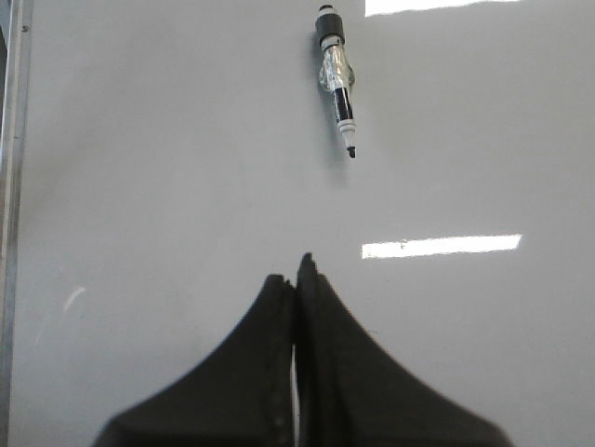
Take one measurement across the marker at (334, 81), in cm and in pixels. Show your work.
Real span ≈ 2.9 cm
Opposite edges: (321, 82), (354, 80)
Span in the image = sqrt((354 - 321)^2 + (82 - 80)^2) = 33 px
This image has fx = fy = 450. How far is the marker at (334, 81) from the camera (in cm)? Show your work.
Depth = focal length * real span / span in the image = 450 * 2.9 / 33 = 39.5 cm
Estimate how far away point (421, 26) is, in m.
0.406
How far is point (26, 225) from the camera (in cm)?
39.4
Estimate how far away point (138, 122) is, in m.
0.407
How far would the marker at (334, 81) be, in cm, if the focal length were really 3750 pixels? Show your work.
Depth = focal length * real span / span in the image = 3750 * 2.9 / 33 = 329.5 cm
